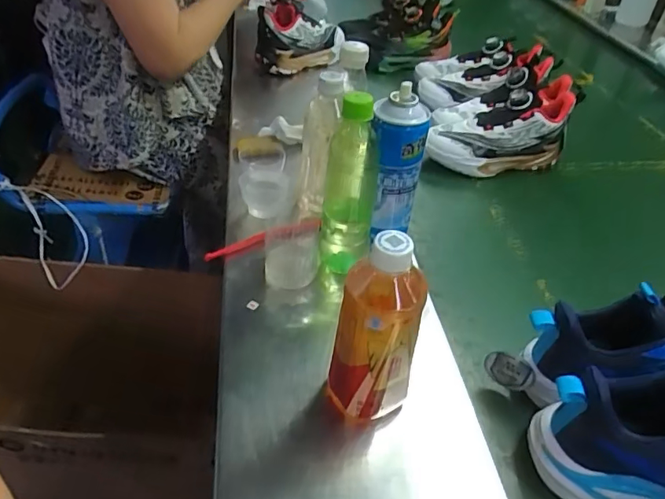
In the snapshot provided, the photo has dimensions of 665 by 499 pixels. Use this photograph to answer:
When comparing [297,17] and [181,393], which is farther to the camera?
[181,393]

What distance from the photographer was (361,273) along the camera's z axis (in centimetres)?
40.9

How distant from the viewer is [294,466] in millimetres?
442

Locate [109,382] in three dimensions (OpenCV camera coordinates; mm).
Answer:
(-485, 288, 1127)

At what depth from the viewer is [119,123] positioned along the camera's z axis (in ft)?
3.158

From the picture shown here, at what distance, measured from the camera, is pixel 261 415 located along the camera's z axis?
476 mm

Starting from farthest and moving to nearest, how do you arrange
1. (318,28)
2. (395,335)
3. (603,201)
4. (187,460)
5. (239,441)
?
1. (318,28)
2. (603,201)
3. (187,460)
4. (239,441)
5. (395,335)

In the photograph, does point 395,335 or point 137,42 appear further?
point 137,42

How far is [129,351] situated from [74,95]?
0.515m

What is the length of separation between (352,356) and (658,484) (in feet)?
0.890

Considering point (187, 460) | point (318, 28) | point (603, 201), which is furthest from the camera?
point (318, 28)

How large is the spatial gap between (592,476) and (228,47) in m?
1.183

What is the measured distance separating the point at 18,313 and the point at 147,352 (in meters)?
0.259

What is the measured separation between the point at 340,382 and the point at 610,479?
0.237 meters

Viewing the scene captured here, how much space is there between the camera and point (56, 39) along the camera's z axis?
92.3cm

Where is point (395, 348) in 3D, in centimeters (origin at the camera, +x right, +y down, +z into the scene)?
(4.9, 7.7, 40.2)

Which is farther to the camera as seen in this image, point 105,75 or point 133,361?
point 133,361

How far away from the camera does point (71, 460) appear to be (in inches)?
28.49

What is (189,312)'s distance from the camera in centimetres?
100.3

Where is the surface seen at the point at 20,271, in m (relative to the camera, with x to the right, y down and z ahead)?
(-0.583, 0.040, 0.968)

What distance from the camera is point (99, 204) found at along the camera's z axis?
972mm

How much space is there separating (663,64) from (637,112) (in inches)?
4.62

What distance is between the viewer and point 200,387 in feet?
3.712
